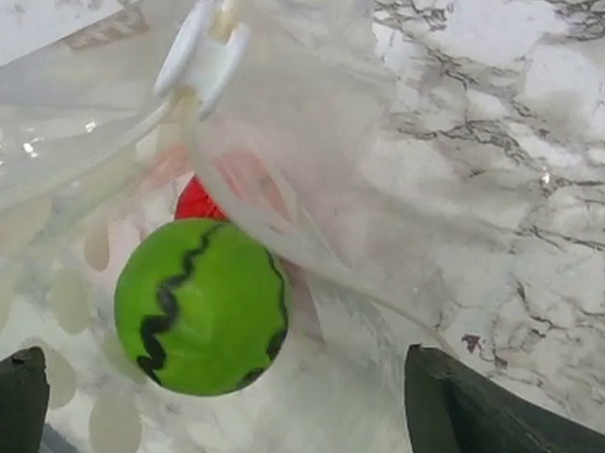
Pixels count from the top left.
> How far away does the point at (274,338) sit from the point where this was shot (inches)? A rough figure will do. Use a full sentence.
The distance between the lens and the point at (274,338) is 11 inches.
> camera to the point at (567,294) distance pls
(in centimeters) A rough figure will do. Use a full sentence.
Relative to the camera, the point at (567,294) sits at a depth of 31 centimeters.
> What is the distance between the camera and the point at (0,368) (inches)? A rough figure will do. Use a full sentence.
Looking through the camera, the point at (0,368) is about 5 inches away.
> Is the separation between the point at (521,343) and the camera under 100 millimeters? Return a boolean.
False
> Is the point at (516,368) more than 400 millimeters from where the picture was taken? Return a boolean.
False
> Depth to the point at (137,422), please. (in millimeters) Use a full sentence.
The range from the camera to the point at (137,422) is 428 millimeters.
